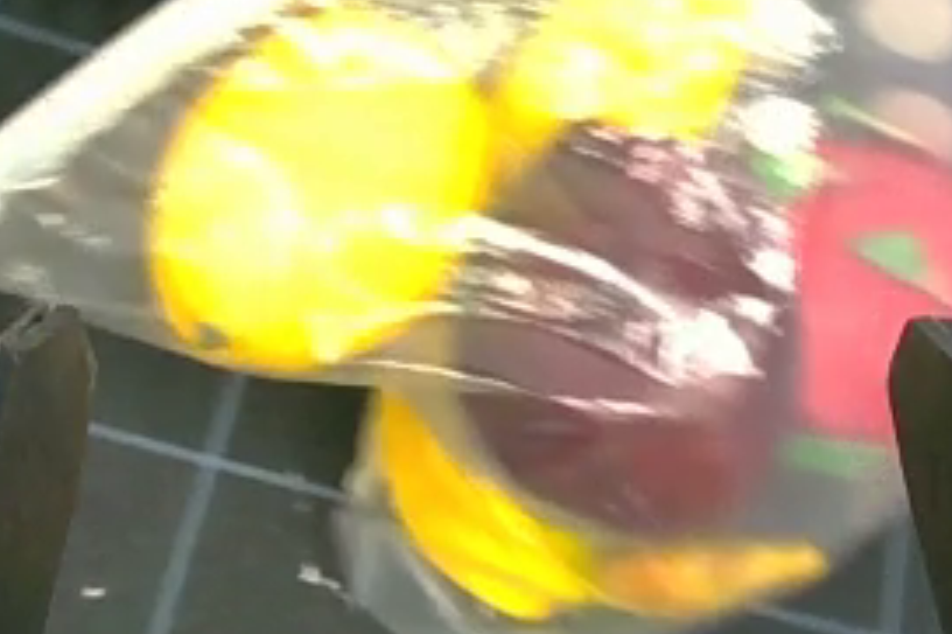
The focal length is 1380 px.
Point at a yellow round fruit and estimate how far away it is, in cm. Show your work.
Position in the image: (323, 180)
Edges: (240, 365), (395, 23)
Apparent span = √((395 − 240)² + (365 − 23)²) = 375 px
Real span ≈ 7.7 cm
Depth = focal length × real span / apparent span = 1380 × 7.7 / 375 = 28.3 cm
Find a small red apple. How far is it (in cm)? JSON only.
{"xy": [897, 236], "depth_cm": 34.8}
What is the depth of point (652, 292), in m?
0.281
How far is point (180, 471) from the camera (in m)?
0.372
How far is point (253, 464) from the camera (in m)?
0.378
